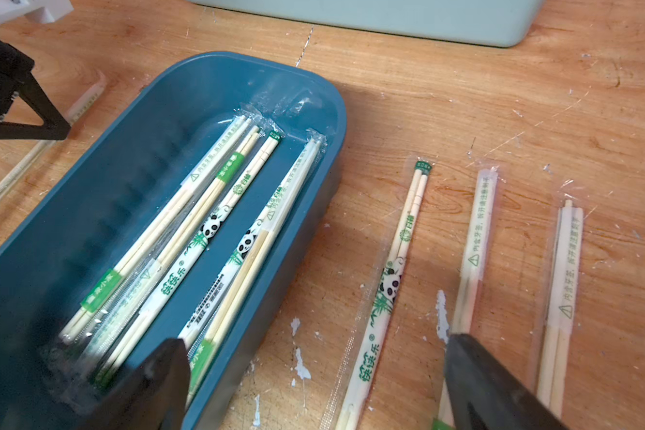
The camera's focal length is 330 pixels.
**left or right of the gripper, the dark blue storage box seen at [73, 207]? Answer in a sentence.**
Relative to the gripper, the dark blue storage box seen at [73, 207] is on the left.

**Along the gripper's forward direction, how far do the fingertips have left to the dark blue storage box seen at [73, 207]? Answer in a sentence.**
The along-axis distance from the fingertips to the dark blue storage box seen at [73, 207] works out to 12.8 cm.

